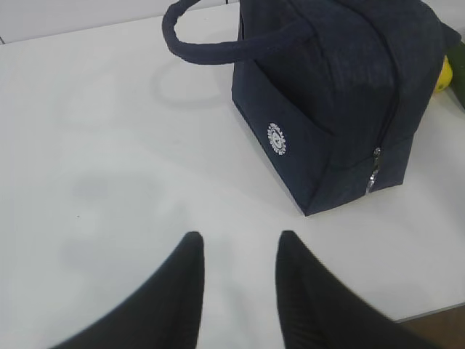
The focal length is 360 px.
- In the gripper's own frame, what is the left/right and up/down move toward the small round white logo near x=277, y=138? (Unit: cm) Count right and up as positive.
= 4.3, -3.7
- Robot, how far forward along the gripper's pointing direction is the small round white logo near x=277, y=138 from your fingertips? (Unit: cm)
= 26.5
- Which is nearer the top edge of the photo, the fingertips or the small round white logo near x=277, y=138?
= the small round white logo near x=277, y=138
